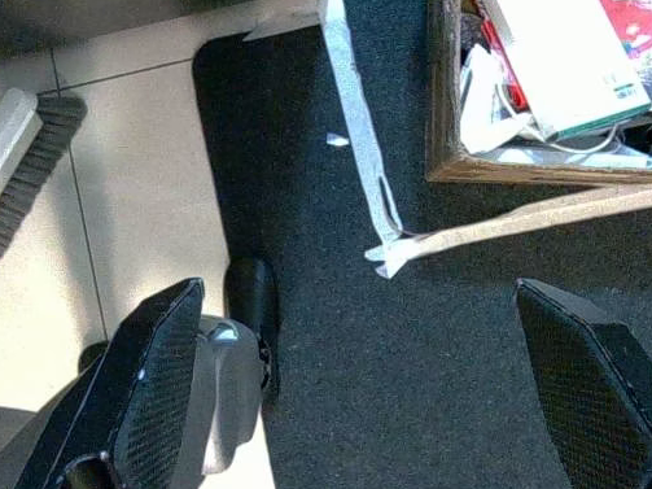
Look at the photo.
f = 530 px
1. Compare the depth of point [293, 22] and the cardboard box at pixel [574, 53]. Which is farther? Return JSON.
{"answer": "point [293, 22]"}
2. Give the depth of point [541, 73] relative to the camera. Use cm. Return JSON.
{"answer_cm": 51.8}
3. I need to know which of point [183, 273] and point [184, 322] is farther from the camera. Return JSON.
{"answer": "point [183, 273]"}
4. What's the 3D distance the cardboard box at pixel [574, 53] to point [183, 273]? Use cm. Return JSON.
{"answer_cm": 50.9}
5. Where along the depth axis is point [17, 287], counting from the camera? Use cm. Return JSON.
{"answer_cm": 68.1}
